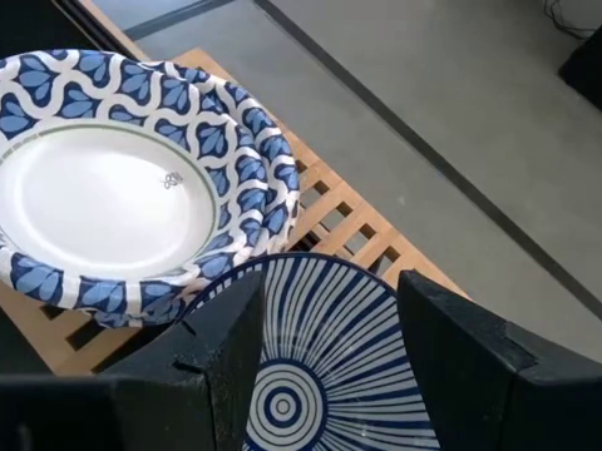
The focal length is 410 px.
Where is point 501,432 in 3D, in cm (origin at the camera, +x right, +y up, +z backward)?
(3.1, -3.2, -6.3)

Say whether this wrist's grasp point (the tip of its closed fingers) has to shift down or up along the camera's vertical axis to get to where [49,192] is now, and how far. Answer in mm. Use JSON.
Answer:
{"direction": "up", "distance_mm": 39}

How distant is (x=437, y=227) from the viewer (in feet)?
5.28

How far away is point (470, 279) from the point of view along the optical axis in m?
1.53

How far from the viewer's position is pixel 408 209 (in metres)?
1.62

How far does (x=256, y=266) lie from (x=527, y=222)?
1.81 meters

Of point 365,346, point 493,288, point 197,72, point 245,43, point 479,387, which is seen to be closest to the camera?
point 479,387

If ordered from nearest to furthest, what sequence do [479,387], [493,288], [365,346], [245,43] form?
[479,387], [365,346], [493,288], [245,43]

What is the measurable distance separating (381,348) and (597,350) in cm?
174.7

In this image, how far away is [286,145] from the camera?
28.6 cm

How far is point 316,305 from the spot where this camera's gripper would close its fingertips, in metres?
0.08

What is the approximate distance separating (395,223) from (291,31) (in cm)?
107.2

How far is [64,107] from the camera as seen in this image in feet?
0.90

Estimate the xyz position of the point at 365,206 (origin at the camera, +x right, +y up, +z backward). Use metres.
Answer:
(0.055, 0.017, -0.349)

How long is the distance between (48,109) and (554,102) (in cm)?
242.0

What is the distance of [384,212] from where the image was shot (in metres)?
1.59

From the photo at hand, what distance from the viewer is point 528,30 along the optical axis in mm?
2327

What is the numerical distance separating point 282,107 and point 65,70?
1.52 meters

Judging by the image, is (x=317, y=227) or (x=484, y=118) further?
(x=484, y=118)

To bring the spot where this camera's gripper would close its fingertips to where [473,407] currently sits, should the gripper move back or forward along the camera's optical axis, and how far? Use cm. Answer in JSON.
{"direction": "back", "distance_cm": 3.9}

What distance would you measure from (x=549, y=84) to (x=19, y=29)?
2388 mm

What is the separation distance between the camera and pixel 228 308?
0.268 ft

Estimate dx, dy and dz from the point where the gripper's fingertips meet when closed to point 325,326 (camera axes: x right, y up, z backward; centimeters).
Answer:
(0.0, -2.9, -7.9)

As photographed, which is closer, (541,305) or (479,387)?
(479,387)

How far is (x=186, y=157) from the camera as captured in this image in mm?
303

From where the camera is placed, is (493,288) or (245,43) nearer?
(493,288)

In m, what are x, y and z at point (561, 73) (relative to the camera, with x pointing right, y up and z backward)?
(1.424, 0.833, -2.195)
